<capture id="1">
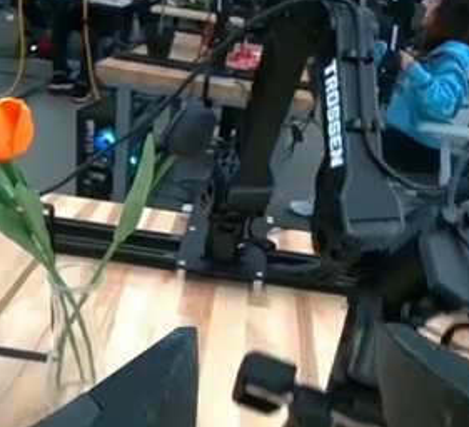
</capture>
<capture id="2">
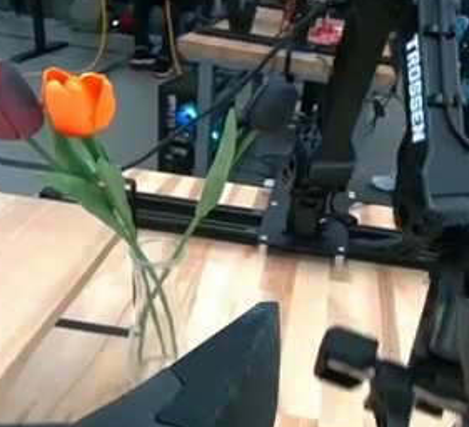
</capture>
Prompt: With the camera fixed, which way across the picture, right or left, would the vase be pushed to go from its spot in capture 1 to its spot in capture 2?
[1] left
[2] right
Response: 2

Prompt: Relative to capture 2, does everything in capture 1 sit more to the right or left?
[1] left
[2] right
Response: 1

